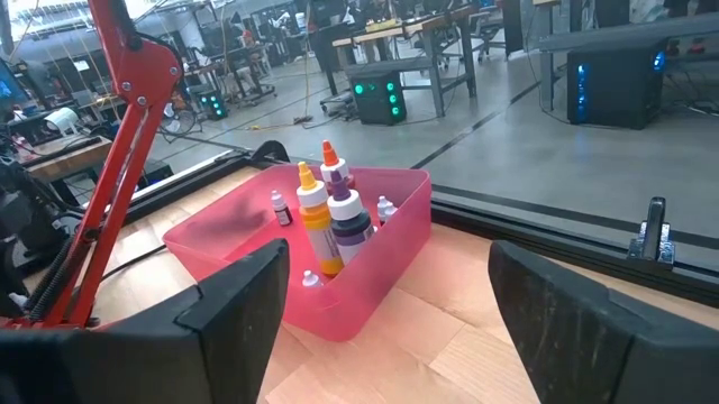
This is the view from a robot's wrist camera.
Query: Work out how much the end effector should move sideways and vertically to point at the tray near (362, 294). In cm, please.
Result: 0.9 centimeters left; 12.4 centimeters down
Query: How far away along the pointing direction is the tray near (362, 294) from the gripper fingertips? In cm, please.
Result: roughly 16.4 centimeters
